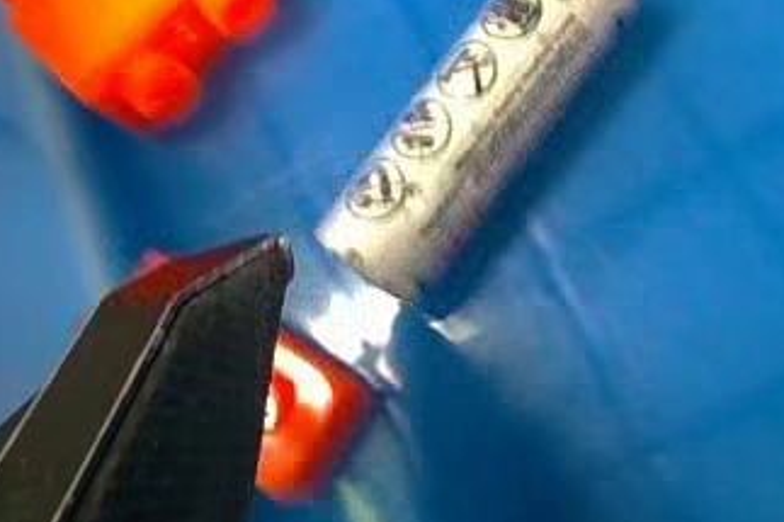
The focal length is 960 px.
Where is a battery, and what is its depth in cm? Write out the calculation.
Position in the image: (491, 103)
Opposite edges: (432, 76), (529, 149)
Size in the image = √((529 - 432)² + (149 - 76)²) = 121 px
Physical size ≈ 1.4 cm
Distance = focal length × physical size / size in the image = 960 × 1.4 / 121 = 11.1 cm
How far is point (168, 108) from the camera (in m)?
0.131
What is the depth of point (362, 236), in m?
0.109
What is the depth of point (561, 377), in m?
0.111
